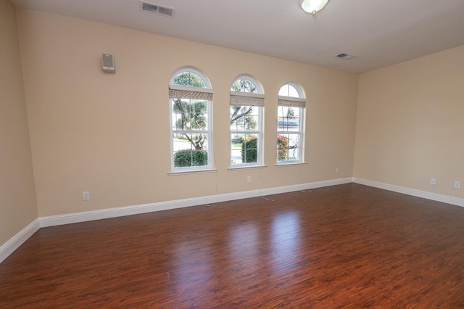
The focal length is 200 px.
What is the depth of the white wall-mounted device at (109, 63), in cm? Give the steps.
Edges: (107, 53), (108, 72)
Physical size ≈ 26.7 cm
Apparent size = √((108 - 107)² + (72 - 53)²) = 19 px
Distance = focal length · physical size / apparent size = 200 · 26.7 / 19 = 281.1 cm
